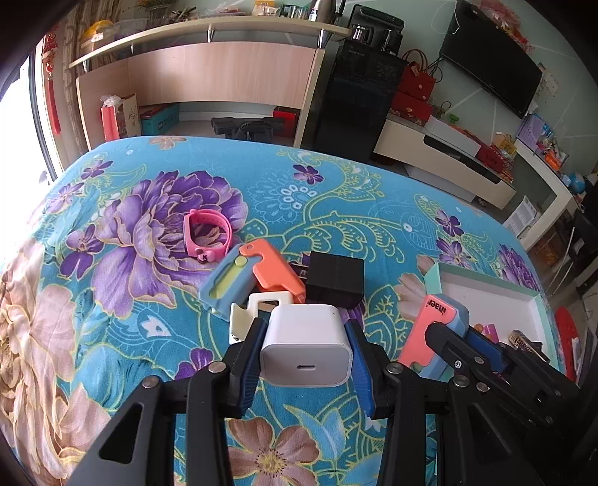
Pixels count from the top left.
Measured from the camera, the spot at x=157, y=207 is 22.6 cm away.
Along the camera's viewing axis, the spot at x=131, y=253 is 18.5 cm out.
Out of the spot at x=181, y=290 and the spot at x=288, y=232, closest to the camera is the spot at x=181, y=290.
